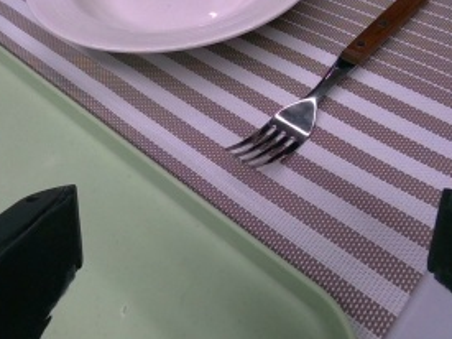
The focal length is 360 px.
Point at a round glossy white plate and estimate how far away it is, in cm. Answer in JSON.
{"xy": [127, 12], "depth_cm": 26.7}
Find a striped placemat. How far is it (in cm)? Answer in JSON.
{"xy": [337, 206], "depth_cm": 17.7}
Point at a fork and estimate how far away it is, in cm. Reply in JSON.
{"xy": [280, 137], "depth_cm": 20.3}
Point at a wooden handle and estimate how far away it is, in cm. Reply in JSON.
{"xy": [396, 15], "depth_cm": 23.7}
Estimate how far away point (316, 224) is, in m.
0.172
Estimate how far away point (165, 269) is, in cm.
16.6
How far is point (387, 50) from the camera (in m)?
0.234
